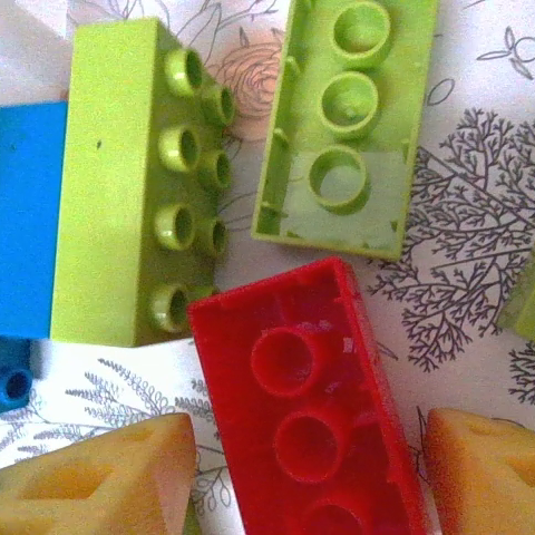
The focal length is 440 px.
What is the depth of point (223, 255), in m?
0.110
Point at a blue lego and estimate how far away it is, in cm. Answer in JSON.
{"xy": [18, 217], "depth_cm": 8.8}
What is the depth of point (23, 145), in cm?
8.9
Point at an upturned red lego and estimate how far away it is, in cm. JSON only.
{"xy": [302, 389], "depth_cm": 7.8}
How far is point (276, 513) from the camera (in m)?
0.081
